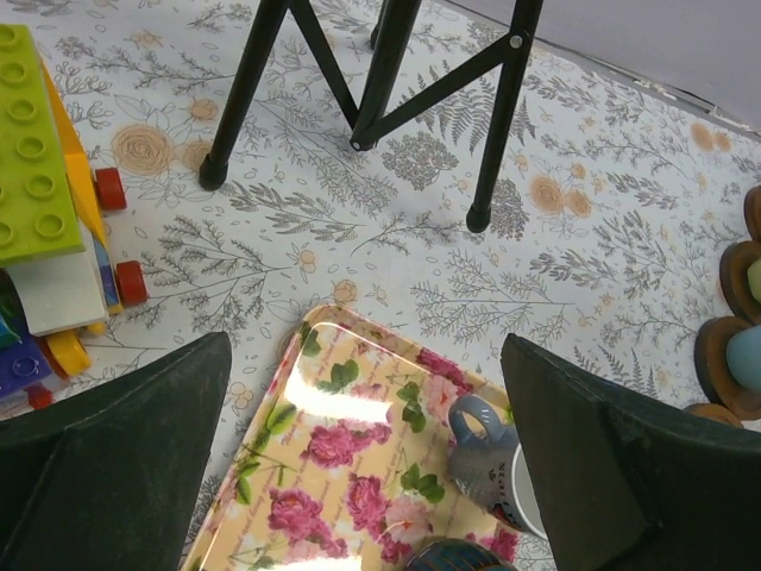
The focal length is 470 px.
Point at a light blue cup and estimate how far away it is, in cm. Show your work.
Location: (743, 347)
Opposite edges: (743, 331), (743, 386)
Apparent span = 386 − 331 = 55 px
True span ≈ 5.6 cm
Depth = focal length × true span ÷ apparent span = 470 × 5.6 ÷ 55 = 47.9 cm
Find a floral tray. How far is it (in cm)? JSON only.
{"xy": [337, 476], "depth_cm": 31.5}
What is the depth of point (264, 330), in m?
0.326
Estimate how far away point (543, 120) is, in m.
0.482
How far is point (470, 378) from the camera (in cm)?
36.0
